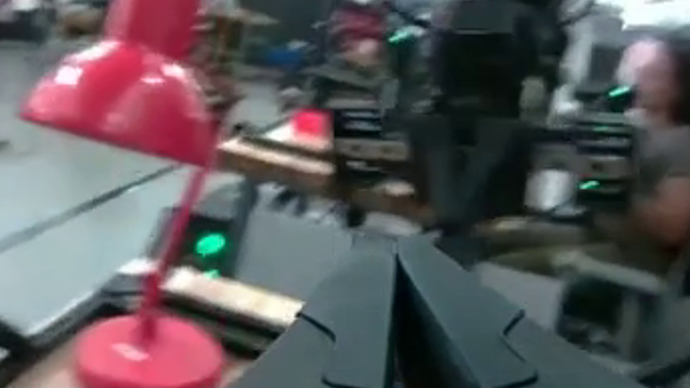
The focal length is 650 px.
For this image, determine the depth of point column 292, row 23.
505.0 centimeters.
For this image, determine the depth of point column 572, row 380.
6.1 centimeters.
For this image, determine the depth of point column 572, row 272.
196.5 centimeters.
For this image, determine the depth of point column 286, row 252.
171.2 centimeters.
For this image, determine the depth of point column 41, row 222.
314.1 centimeters.
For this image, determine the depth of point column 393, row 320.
8.1 centimeters.
